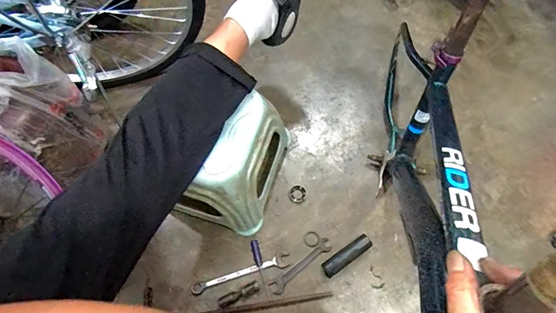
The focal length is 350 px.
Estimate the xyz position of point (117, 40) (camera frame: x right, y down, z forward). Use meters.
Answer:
(-0.454, -0.329, 0.988)

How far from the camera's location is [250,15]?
67.2 cm

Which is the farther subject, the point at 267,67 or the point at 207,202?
the point at 267,67

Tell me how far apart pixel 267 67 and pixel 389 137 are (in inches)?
14.85

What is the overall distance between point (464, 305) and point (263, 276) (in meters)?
0.536

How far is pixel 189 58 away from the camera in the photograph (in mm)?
636

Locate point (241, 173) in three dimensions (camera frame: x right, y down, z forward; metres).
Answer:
(-0.066, 0.031, 0.624)

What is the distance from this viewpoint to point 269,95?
2.995ft

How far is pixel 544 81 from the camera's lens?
901 mm

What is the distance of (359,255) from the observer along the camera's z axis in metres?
0.744

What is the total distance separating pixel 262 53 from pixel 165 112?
0.465m

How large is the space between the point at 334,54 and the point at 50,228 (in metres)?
0.805

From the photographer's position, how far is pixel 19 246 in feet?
1.402

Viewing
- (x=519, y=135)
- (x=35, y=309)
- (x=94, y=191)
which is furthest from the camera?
(x=519, y=135)

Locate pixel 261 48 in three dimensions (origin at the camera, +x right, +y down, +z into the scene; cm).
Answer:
(-4.6, -30.1, 96.8)

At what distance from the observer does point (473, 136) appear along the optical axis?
33.20 inches

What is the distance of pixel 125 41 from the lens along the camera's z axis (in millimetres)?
1001

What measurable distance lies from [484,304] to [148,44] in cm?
102.6

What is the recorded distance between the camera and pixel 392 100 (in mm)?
895

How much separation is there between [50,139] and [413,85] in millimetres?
824

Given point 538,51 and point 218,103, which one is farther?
point 538,51

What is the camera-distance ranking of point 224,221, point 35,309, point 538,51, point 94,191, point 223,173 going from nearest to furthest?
point 35,309 → point 94,191 → point 223,173 → point 224,221 → point 538,51

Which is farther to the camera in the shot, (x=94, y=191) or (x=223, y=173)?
(x=223, y=173)
